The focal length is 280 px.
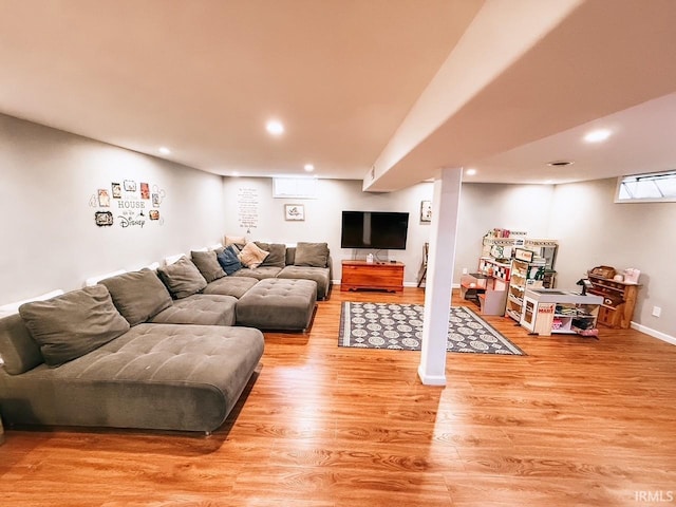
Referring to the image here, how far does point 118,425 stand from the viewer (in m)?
1.86

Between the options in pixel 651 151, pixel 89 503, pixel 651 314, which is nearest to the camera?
pixel 89 503

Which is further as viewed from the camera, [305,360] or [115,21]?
[305,360]

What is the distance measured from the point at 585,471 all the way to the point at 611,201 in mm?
4354

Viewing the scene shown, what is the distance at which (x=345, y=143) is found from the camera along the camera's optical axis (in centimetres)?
264

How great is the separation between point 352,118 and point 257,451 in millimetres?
2306

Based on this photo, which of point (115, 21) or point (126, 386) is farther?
point (126, 386)

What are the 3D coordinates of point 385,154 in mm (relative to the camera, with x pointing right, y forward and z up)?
(470, 2783, 988)

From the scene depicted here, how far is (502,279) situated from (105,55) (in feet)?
16.5

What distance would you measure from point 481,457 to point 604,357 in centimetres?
251

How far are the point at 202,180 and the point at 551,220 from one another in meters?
6.70

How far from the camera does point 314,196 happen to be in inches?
224

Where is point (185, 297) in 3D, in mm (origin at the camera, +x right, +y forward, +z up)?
(-1891, 3447, -543)

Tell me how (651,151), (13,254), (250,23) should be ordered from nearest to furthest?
(250,23) < (13,254) < (651,151)

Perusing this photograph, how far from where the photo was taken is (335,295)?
518 centimetres

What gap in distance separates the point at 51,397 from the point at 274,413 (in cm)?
144

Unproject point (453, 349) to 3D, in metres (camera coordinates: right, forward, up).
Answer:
(1.34, 3.23, -1.11)

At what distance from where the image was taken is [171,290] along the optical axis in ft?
11.2

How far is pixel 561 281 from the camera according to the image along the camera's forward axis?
5168mm

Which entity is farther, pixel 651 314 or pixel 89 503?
pixel 651 314

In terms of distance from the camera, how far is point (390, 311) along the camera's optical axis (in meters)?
4.38

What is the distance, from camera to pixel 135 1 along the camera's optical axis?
882 millimetres

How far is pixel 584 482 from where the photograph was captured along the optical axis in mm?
1661
